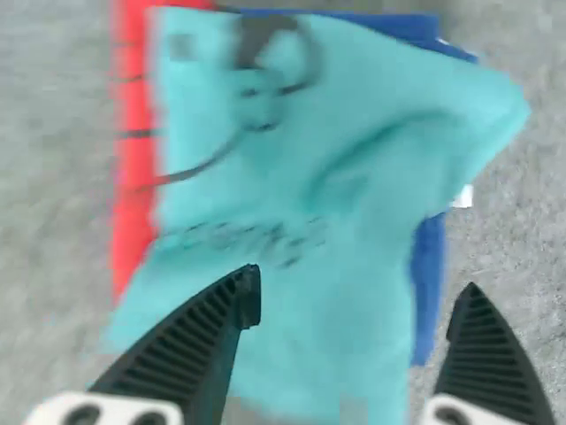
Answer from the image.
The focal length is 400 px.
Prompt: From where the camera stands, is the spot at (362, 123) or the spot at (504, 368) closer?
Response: The spot at (504, 368).

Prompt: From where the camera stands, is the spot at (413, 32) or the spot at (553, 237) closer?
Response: The spot at (413, 32).

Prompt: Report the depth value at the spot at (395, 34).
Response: Approx. 17.8 cm.

